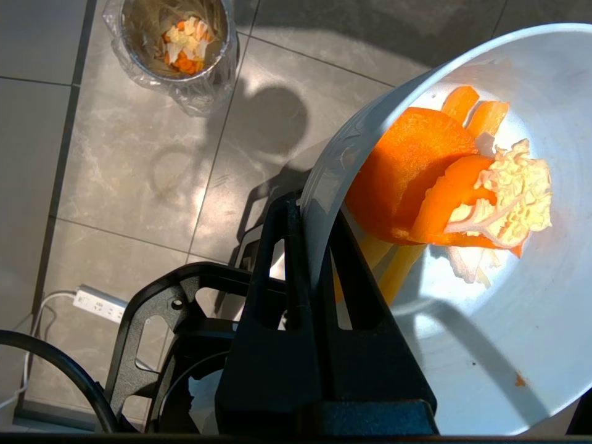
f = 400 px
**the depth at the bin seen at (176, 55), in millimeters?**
The camera is 928 millimeters from the bin seen at (176, 55).

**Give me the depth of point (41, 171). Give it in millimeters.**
Around 846 millimeters.

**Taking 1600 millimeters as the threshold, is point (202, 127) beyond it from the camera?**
No

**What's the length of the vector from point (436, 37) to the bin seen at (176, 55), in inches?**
Straight line: 25.9 inches.

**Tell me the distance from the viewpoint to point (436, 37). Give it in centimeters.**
About 105.6 centimeters from the camera.

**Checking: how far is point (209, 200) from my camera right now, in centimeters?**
Depth: 109.6 centimeters.

